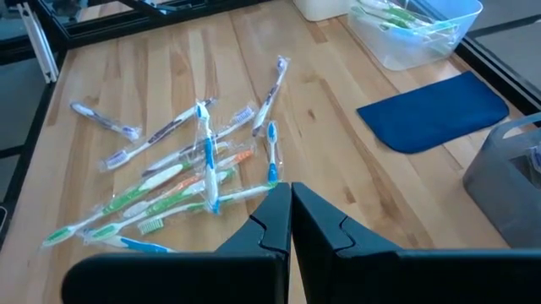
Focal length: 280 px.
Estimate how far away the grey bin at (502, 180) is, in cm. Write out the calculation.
Real size ≈ 11.9 cm
Opposite edges: (502, 123), (502, 236)
Apparent size = 236 − 123 = 113 px
Depth = focal length × real size / apparent size = 280 × 11.9 / 113 = 29.5 cm
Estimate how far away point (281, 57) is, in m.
0.489
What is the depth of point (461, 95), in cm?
40.7
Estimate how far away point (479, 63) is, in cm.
42.9
